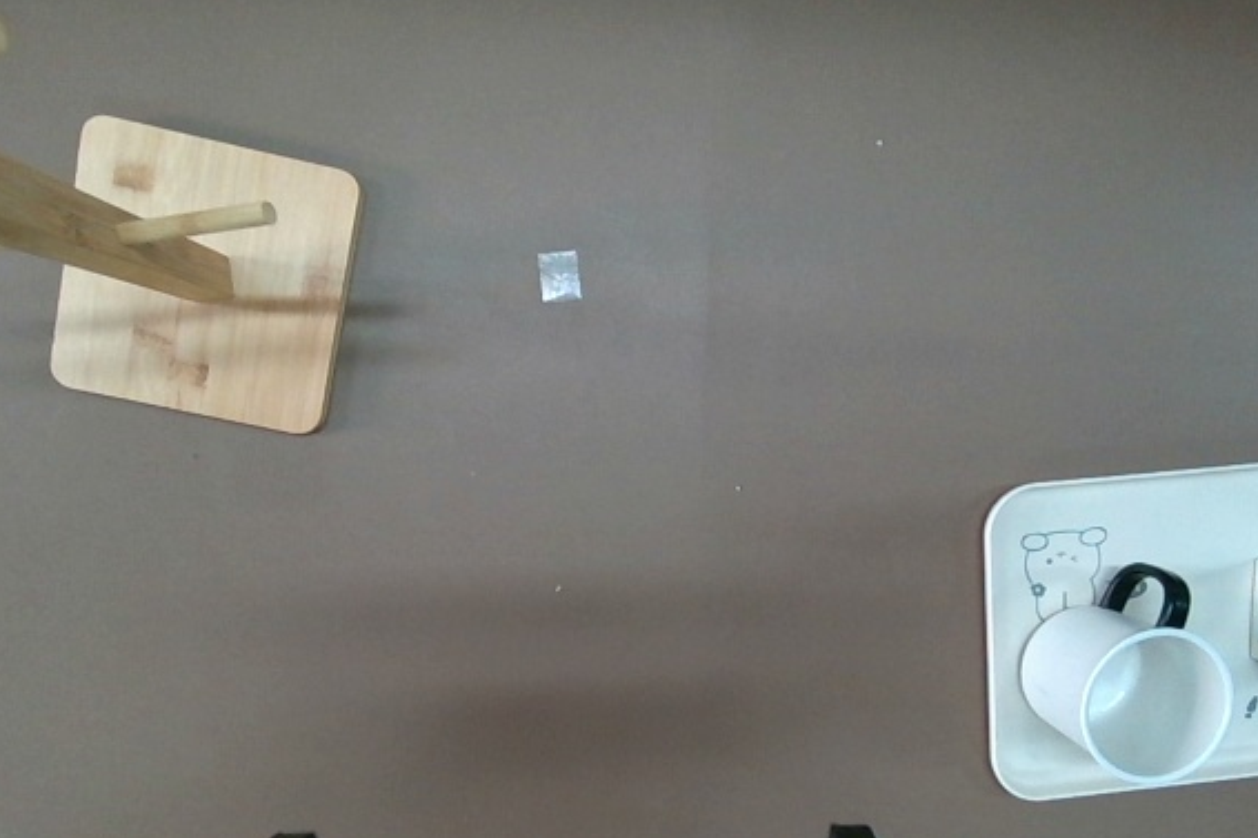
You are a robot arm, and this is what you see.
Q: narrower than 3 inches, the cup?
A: No.
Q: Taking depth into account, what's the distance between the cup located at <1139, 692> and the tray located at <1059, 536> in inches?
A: 4.9 inches.
